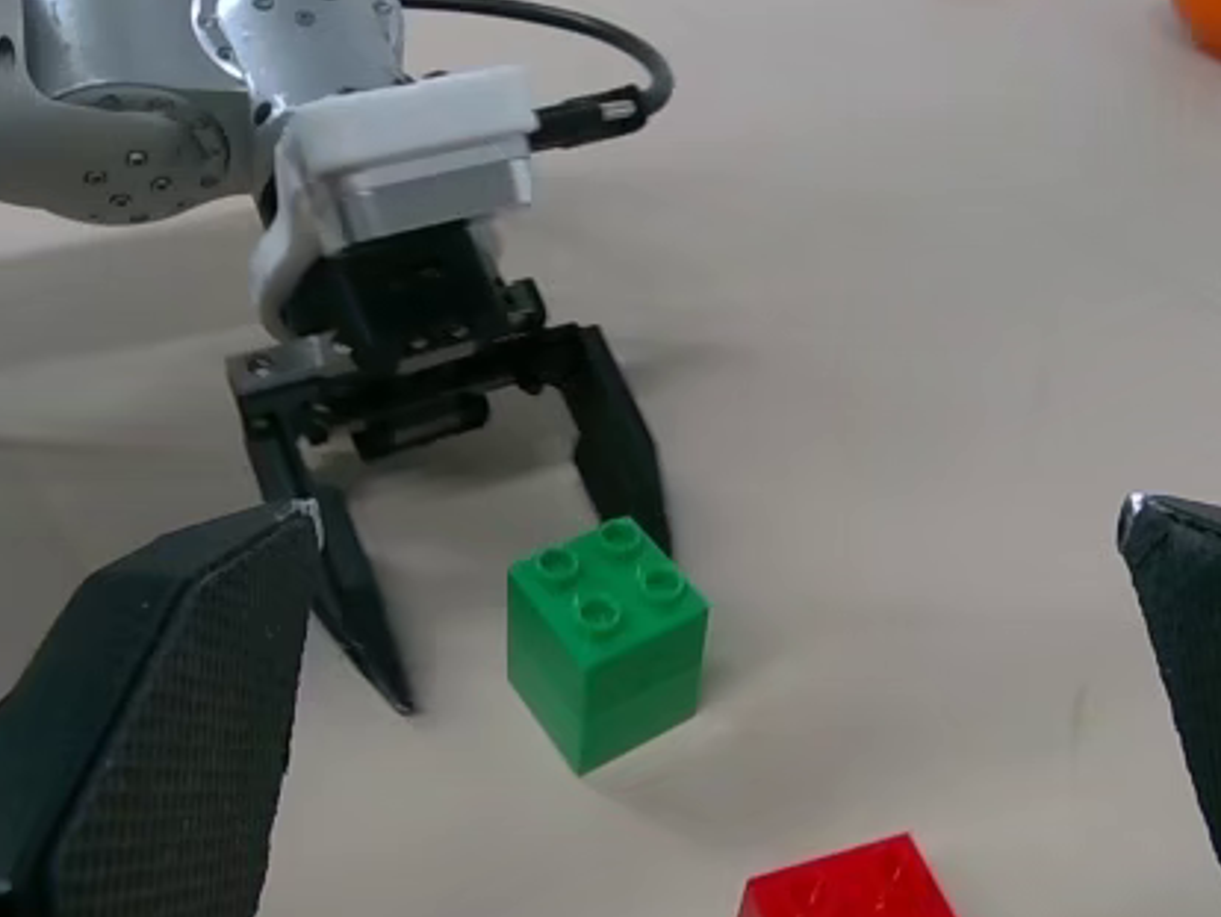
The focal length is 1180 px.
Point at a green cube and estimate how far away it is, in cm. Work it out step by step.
Location: (609, 623)
Opposite edges: (557, 545), (657, 736)
Apparent size = √((657 - 557)² + (736 - 545)²) = 216 px
Actual size ≈ 4.5 cm
Depth = focal length × actual size / apparent size = 1180 × 4.5 / 216 = 24.6 cm
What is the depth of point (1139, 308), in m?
0.384
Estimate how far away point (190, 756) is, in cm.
7.2
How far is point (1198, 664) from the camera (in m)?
0.088
